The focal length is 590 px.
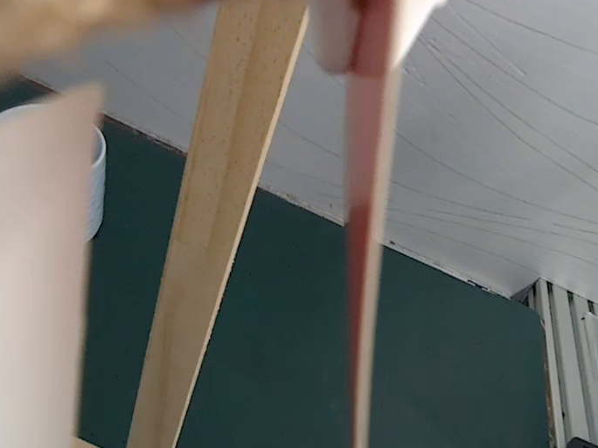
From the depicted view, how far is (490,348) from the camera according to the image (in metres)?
0.62

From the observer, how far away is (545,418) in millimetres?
583

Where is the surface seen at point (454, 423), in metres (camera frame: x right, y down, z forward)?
(0.146, 0.172, 0.547)

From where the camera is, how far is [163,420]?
1.166ft

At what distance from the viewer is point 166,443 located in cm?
37.0

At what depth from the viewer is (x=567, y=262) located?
0.70 m

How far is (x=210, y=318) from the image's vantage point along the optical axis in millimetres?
292

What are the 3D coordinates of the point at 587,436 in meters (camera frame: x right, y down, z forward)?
(0.292, 0.199, 0.580)

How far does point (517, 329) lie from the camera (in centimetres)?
65.2

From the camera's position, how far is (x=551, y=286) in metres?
0.72

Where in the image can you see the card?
[372,259]

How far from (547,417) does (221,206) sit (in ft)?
1.57
